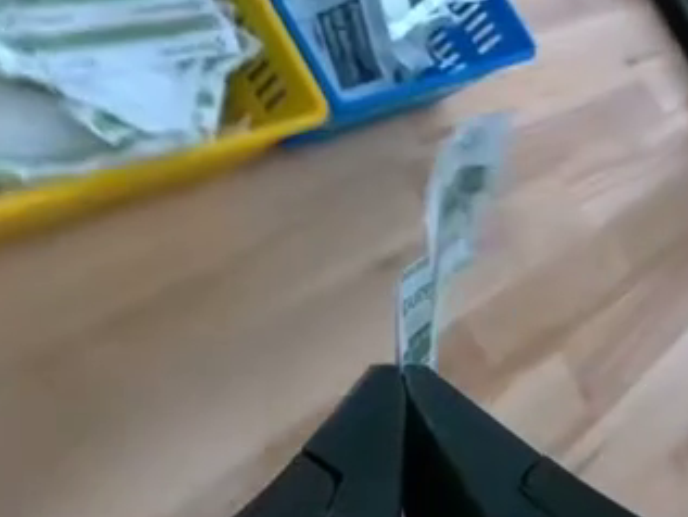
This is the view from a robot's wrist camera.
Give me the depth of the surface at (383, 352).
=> 32.2 cm
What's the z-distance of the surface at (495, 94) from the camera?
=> 44.4 cm
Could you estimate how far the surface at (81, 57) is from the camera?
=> 23.5 cm
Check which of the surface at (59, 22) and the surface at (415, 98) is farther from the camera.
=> the surface at (415, 98)
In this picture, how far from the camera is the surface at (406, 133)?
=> 38.7 cm
